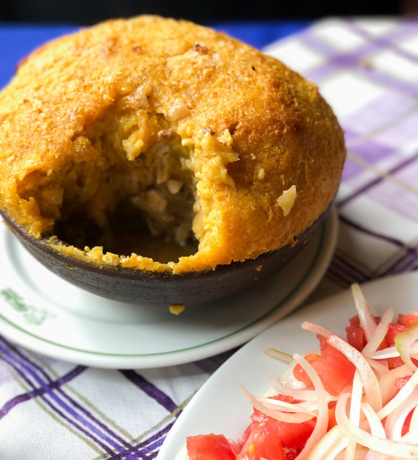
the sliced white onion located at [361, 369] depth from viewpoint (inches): 14.3
